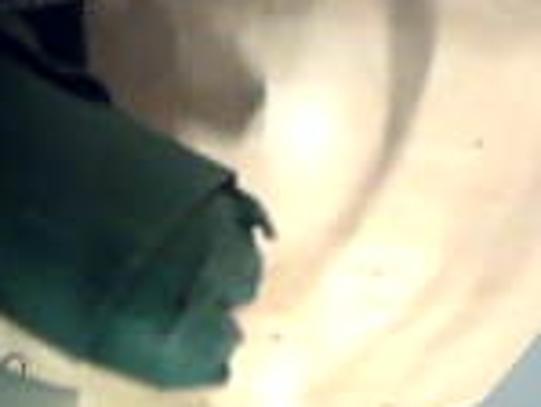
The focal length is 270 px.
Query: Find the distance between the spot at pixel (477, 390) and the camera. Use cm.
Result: about 20.5 cm
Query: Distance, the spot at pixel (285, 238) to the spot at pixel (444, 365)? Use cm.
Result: about 18.1 cm
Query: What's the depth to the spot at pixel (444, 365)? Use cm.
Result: about 17.0 cm
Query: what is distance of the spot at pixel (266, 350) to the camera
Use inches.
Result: about 5.9 in
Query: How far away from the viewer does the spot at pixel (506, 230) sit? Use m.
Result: about 0.116 m
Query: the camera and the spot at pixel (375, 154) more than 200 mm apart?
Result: no
